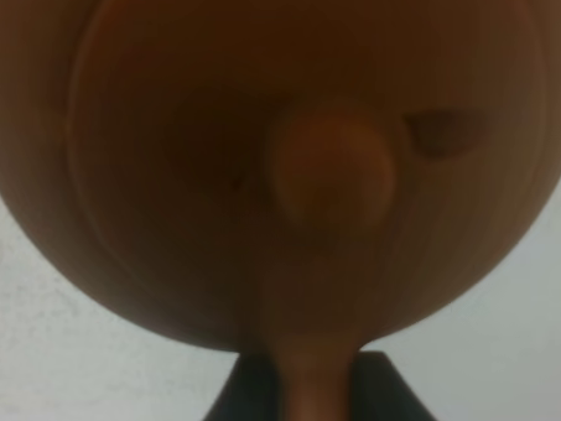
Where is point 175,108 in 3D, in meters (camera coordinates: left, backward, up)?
(0.012, -0.089, 0.012)

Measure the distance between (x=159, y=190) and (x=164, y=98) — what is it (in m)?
0.012

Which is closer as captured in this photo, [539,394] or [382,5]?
[382,5]

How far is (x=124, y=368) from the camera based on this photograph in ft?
0.630

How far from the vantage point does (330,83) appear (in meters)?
0.089

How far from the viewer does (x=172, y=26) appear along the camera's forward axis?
0.085m

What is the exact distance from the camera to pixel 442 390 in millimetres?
214

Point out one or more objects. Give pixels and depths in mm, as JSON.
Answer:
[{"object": "teapot", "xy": [269, 73], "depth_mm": 88}]

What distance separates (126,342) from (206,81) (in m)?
0.115

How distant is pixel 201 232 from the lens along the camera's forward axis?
0.315 ft

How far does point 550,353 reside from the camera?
0.704 feet

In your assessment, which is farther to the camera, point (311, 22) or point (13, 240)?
point (13, 240)

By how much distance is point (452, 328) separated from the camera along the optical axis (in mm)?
204

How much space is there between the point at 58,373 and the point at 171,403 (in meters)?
0.030

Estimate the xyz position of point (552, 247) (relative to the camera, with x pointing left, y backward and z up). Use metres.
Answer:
(-0.070, -0.195, -0.009)

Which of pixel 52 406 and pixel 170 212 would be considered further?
pixel 52 406

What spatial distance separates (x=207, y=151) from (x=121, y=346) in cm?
11.0

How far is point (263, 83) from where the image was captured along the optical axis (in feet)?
0.288
